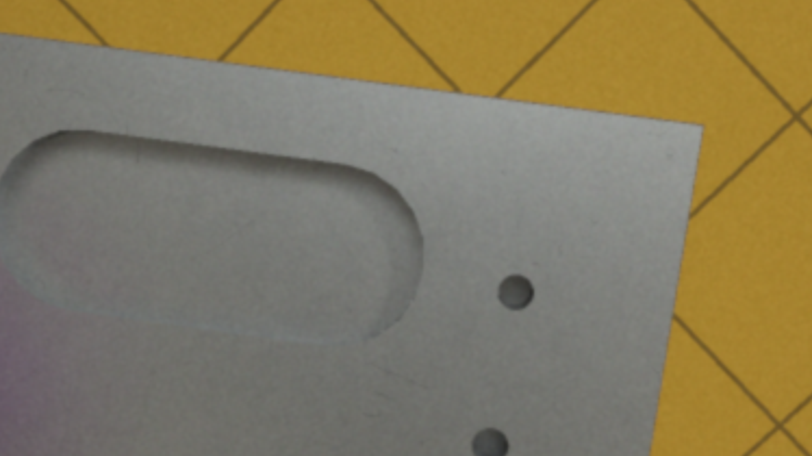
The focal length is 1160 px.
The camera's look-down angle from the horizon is 85 degrees.
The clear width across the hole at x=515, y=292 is 1 centimetre.
